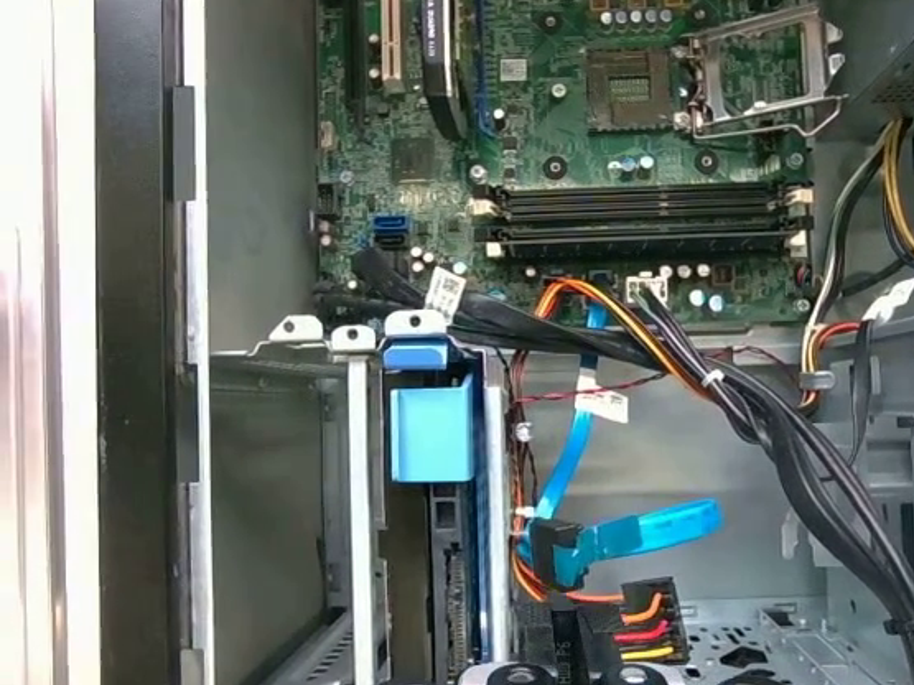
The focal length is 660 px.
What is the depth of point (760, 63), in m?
0.319
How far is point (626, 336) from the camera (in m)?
0.277
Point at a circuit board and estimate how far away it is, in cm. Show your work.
Position in the image: (544, 37)
Edge pixels: (320, 155), (807, 155)
Size in the image = 807 - 320 = 487 px
Physical size: about 24.2 cm
Distance = focal length * physical size / size in the image = 660 * 24.2 / 487 = 32.8 cm
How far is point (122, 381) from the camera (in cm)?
16.9
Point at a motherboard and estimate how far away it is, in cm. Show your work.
Position in the image: (511, 145)
Edge pixels: (318, 155), (807, 155)
Size in the image = 807 - 318 = 489 px
Physical size: about 24.3 cm
Distance = focal length * physical size / size in the image = 660 * 24.3 / 489 = 32.8 cm
